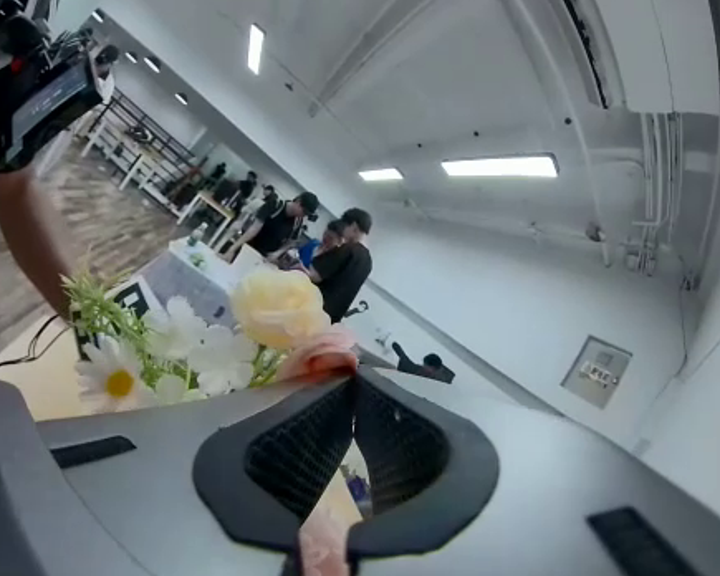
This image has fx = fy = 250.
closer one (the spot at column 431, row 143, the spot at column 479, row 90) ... spot at column 479, row 90
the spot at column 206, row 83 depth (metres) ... 3.46
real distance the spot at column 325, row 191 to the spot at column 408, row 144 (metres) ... 2.32
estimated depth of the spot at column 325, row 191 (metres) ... 5.14
